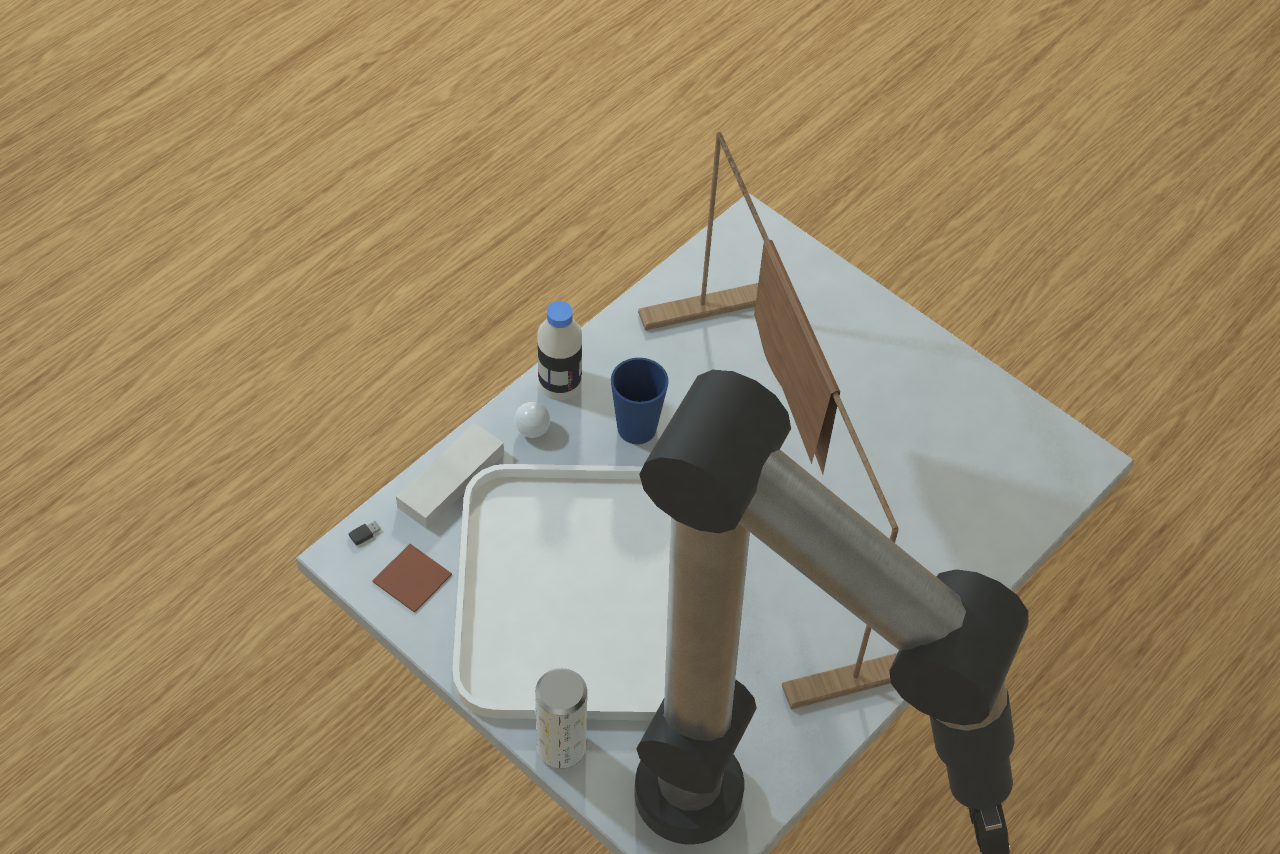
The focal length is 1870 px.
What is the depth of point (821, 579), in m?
1.48
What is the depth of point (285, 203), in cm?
336.2
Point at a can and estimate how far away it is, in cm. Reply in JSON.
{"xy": [561, 717], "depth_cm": 188.5}
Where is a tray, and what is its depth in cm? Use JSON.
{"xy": [561, 589], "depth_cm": 211.1}
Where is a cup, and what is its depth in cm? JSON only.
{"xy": [638, 398], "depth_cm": 223.7}
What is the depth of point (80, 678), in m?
2.80
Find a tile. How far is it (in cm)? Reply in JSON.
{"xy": [412, 578], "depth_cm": 211.3}
